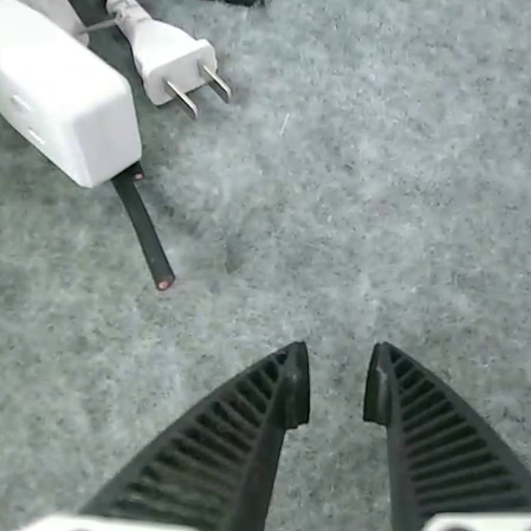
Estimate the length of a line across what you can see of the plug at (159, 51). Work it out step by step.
True span ≈ 2.0 cm
Endpoints: (135, 63), (193, 36)
Span in pixels = √((193 − 135)² + (63 − 36)²) = 64 px
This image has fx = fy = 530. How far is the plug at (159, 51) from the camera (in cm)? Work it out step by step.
Depth = focal length × true span ÷ span in pixels = 530 × 2.0 ÷ 64 = 16.6 cm
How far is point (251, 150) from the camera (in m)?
0.18
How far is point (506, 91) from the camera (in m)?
0.19
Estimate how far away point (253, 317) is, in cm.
16.3
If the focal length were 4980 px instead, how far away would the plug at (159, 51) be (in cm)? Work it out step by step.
Depth = focal length × true span ÷ span in pixels = 4980 × 2.0 ÷ 64 = 155.6 cm
